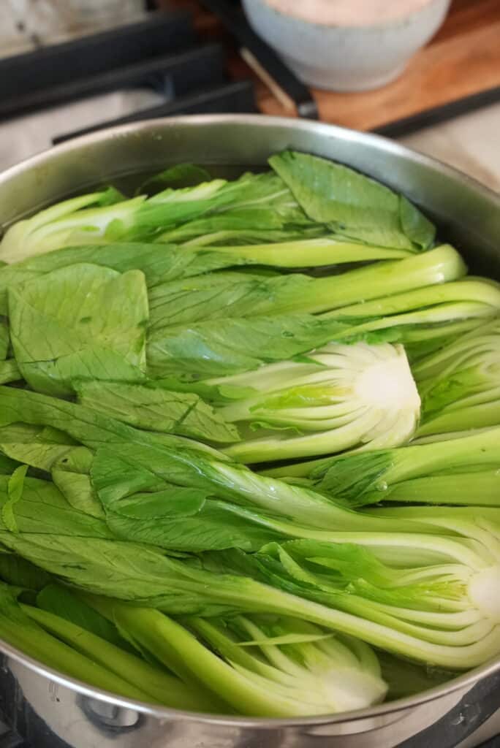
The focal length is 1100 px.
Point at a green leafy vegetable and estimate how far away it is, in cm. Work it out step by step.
Position in the image: (263, 663)
Opposite edges: (93, 600), (384, 690)
Span in pixels = √((384 − 93)² + (690 − 600)²) = 305 px
Physical span ≈ 13.2 cm
Depth = focal length × physical span / span in pixels = 1100 × 13.2 / 305 = 47.6 cm
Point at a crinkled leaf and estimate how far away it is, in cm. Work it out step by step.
Position in the image: (235, 344)
Opposite edges: (148, 359), (345, 326)
Span in pixels = √((345 − 148)² + (359 − 326)²) = 200 px
Physical span ≈ 9.9 cm
Depth = focal length × physical span / span in pixels = 1100 × 9.9 / 200 = 54.5 cm
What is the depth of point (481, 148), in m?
0.754
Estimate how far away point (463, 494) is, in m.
0.522
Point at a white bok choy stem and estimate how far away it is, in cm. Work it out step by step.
Position in the image: (324, 404)
Opposite edges: (226, 421), (416, 388)
Span in pixels = √((416 − 226)² + (421 − 388)²) = 193 px
Physical span ≈ 9.6 cm
Depth = focal length × physical span / span in pixels = 1100 × 9.6 / 193 = 54.7 cm
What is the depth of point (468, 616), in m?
0.490
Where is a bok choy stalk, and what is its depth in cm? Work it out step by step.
Position in the image: (300, 289)
Opposite edges: (153, 307), (488, 286)
Span in pixels = √((488 − 153)² + (307 − 286)²) = 336 px
Physical span ≈ 17.5 cm
Depth = focal length × physical span / span in pixels = 1100 × 17.5 / 336 = 57.3 cm
